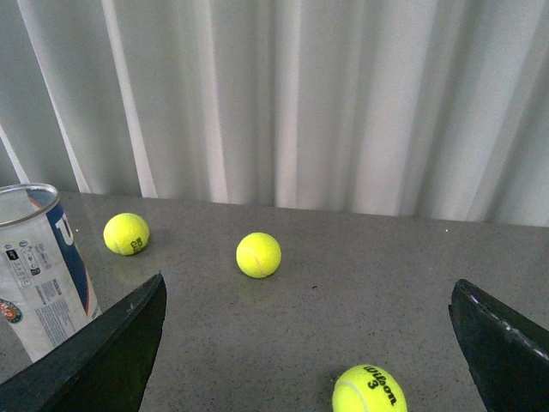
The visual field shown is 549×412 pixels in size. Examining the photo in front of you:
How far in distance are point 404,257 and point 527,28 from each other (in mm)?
391

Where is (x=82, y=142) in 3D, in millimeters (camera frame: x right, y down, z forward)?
(-393, -139, 693)

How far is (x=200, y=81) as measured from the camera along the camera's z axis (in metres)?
0.616

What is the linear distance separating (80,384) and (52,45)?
2.326 ft

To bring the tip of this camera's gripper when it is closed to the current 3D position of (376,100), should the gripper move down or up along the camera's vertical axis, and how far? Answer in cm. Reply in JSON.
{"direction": "up", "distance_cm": 21.4}

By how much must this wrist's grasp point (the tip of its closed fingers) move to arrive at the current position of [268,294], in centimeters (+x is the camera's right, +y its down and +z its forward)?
(-1.7, 10.1, 39.9)

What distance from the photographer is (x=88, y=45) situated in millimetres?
610

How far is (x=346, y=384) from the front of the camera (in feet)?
1.069

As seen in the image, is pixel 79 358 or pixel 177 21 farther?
pixel 177 21

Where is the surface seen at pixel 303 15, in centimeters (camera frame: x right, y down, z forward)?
(4.4, -30.0, 52.4)

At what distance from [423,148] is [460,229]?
17.5 centimetres

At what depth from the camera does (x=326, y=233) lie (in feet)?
2.116

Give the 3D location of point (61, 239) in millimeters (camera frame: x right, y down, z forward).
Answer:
(-192, 26, 304)

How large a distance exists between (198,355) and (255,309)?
0.099m

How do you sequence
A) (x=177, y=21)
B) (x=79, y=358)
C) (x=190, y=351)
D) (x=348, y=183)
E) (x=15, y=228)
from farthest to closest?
(x=348, y=183)
(x=177, y=21)
(x=190, y=351)
(x=15, y=228)
(x=79, y=358)

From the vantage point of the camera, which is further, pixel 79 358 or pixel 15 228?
pixel 15 228

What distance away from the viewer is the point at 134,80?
0.603m

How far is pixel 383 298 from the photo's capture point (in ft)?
1.622

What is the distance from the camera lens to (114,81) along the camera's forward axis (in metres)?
0.630

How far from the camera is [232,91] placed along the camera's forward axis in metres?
0.614

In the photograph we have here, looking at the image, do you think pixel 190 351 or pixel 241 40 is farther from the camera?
pixel 241 40

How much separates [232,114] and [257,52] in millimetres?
116

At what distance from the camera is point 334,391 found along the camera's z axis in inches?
13.26

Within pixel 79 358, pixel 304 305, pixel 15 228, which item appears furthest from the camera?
pixel 304 305

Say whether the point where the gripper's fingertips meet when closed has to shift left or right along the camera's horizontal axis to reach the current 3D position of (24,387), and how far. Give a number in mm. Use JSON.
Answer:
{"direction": "left", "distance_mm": 52}

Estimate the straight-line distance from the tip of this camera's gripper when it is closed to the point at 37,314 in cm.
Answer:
31.7

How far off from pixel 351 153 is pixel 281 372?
0.434 metres
